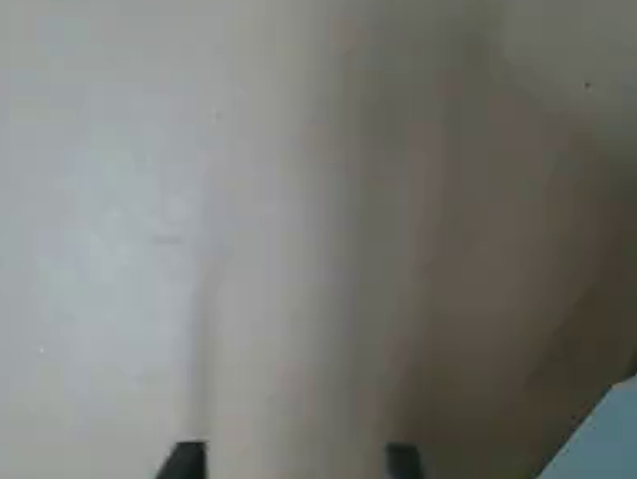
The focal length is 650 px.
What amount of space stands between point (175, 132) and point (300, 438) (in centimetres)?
29.2

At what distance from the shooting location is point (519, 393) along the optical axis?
0.589 metres

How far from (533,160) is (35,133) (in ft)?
1.308

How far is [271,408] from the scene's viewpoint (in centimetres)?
57.6

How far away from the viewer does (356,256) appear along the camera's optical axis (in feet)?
1.792

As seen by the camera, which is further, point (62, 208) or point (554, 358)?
point (554, 358)

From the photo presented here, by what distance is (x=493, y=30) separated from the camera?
50.9 cm

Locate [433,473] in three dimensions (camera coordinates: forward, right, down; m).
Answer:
(0.604, 0.110, 0.223)

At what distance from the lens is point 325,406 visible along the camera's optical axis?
579 millimetres

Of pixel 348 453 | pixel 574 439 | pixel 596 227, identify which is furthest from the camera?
pixel 348 453

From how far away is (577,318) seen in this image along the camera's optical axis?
57.4 centimetres

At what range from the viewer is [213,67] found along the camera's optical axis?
1.647 feet

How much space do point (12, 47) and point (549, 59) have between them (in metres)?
0.414

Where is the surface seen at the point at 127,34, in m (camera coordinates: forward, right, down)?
(0.492, -0.143, -0.154)

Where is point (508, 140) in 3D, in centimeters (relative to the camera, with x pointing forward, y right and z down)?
(53.1, 15.6, -8.1)

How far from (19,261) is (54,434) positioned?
0.525ft

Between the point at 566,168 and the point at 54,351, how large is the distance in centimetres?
46.0

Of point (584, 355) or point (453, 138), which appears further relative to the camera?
point (584, 355)

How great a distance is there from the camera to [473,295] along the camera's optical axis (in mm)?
562

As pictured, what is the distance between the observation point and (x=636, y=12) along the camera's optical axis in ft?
1.680

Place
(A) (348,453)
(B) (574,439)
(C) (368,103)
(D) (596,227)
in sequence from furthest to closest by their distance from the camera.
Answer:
1. (A) (348,453)
2. (D) (596,227)
3. (C) (368,103)
4. (B) (574,439)

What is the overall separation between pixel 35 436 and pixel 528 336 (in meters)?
0.448

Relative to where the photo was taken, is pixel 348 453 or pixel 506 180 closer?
pixel 506 180
